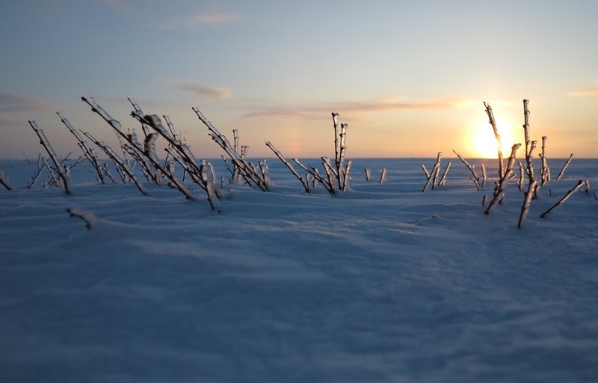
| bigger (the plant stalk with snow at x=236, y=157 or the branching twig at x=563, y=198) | The plant stalk with snow. |
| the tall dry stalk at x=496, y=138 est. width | 0.8 centimetres. |
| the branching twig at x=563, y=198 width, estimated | 0.6 centimetres. |
